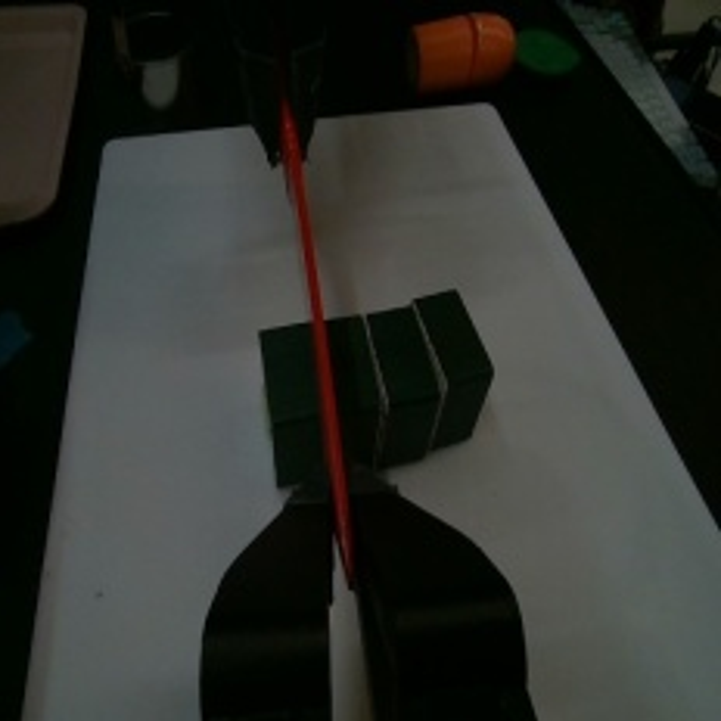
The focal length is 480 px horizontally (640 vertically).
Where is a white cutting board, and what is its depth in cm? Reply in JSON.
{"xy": [175, 405], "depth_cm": 22.8}
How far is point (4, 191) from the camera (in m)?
0.30
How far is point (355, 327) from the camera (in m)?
0.20
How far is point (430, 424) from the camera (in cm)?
19.5
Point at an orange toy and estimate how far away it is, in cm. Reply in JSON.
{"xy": [461, 41], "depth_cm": 34.3}
